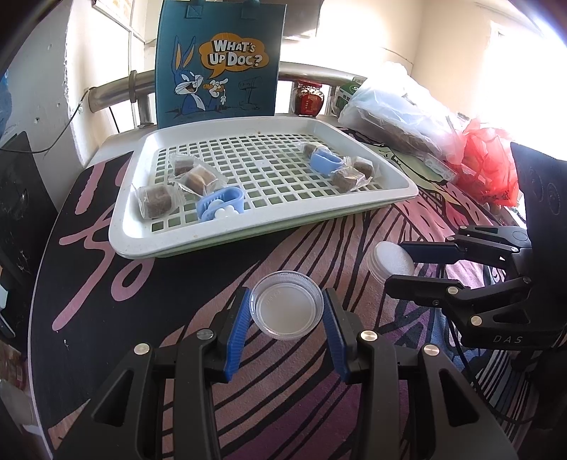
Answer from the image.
**Question:** How far does the red jar at (x=310, y=99) lie from the point of view of this shot?
**Answer:** approximately 48.0 centimeters

**Question:** Looking at this photo, what's the depth of the white perforated tray at (x=248, y=230)?
**Answer:** approximately 14.1 centimeters

**Question:** depth check: the point at (x=245, y=260) vs the blue cartoon tote bag at (x=220, y=60), which is farther
**Answer:** the blue cartoon tote bag at (x=220, y=60)

**Question:** What is the distance between the camera and the point at (x=333, y=236)?
**Answer:** approximately 19.7 centimeters

